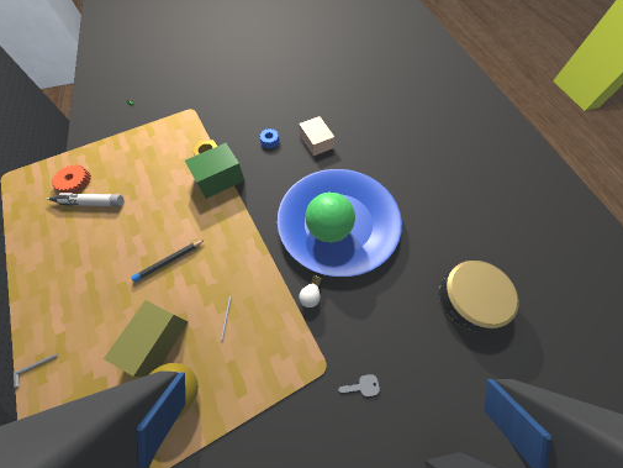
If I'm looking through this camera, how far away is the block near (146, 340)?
32.4 cm
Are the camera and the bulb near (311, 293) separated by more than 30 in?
No
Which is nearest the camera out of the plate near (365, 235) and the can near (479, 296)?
The can
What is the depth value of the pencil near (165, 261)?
40.5 cm
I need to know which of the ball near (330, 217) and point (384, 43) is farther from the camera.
Point (384, 43)
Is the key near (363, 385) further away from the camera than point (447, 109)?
No
